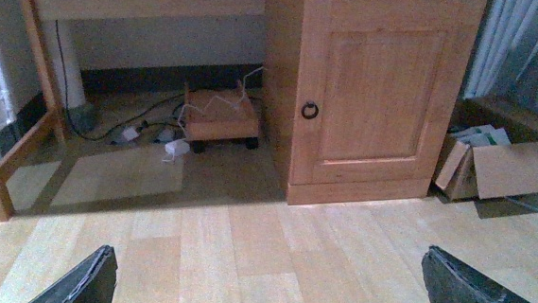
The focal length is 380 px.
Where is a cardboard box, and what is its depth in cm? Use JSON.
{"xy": [488, 171], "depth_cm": 94.0}
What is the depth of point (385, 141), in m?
0.981
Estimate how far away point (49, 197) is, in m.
1.114
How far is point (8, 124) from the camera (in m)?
1.176
